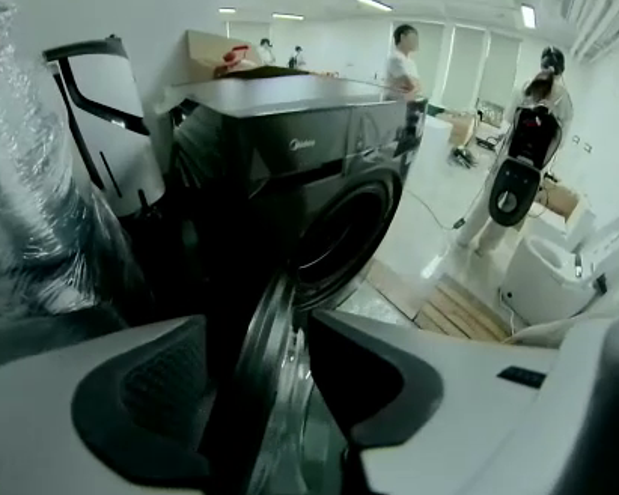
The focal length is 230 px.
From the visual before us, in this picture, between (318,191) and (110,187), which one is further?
(110,187)

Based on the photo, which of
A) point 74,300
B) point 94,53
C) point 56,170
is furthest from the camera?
point 94,53

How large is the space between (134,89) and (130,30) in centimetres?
51.4

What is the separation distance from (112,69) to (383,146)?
1042mm

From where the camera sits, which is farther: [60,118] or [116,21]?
[116,21]

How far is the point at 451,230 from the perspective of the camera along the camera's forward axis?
82.28 inches

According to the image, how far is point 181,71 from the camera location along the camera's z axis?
1.038 meters

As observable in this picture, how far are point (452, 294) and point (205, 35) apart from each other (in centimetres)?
227.4

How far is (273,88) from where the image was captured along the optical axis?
41.8cm

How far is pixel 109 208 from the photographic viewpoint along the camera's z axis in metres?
0.449

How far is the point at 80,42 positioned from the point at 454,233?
283.3cm

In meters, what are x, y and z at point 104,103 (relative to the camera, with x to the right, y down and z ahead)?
(-0.788, -0.559, 0.548)

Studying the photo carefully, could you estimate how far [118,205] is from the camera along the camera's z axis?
31.89 inches

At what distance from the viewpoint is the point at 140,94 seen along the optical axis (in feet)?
3.048

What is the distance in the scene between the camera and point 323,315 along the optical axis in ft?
0.319

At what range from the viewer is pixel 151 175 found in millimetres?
893

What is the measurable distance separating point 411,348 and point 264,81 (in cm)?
64.6

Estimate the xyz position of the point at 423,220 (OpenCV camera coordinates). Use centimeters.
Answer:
(109.2, -22.9, 214.7)

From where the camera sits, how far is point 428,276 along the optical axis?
1623 mm

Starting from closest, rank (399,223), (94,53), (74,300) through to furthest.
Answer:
(74,300), (94,53), (399,223)

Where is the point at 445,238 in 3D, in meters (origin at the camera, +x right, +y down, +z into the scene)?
(1.203, -0.049, 1.983)

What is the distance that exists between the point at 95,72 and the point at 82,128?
23.5cm

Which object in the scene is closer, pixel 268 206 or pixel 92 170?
pixel 268 206
